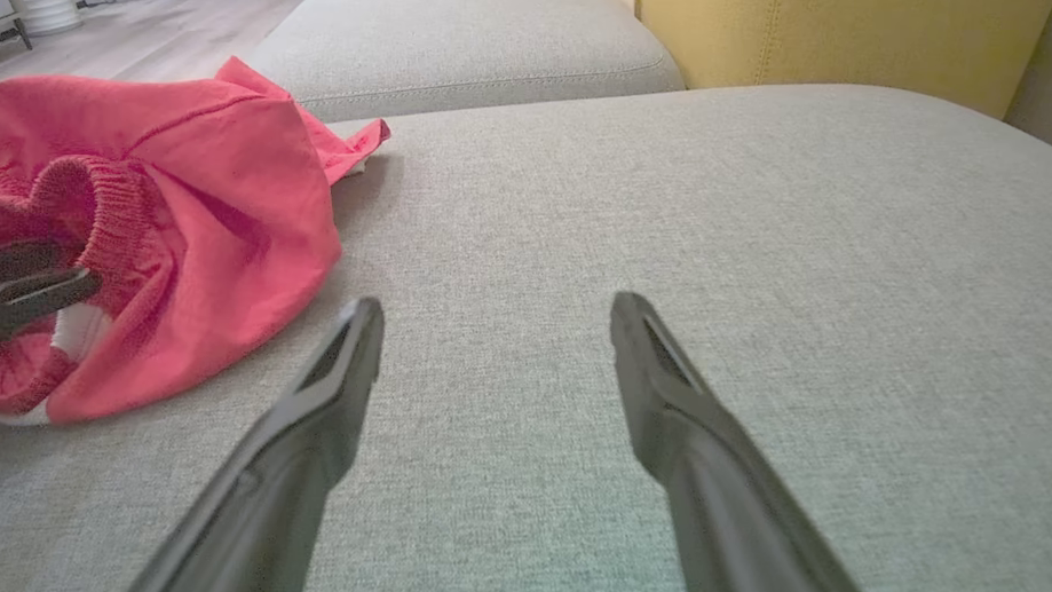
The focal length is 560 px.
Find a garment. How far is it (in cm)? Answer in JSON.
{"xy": [169, 178], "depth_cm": 20.5}
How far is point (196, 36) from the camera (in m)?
2.481
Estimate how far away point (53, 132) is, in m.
0.205
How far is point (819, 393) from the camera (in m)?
0.186
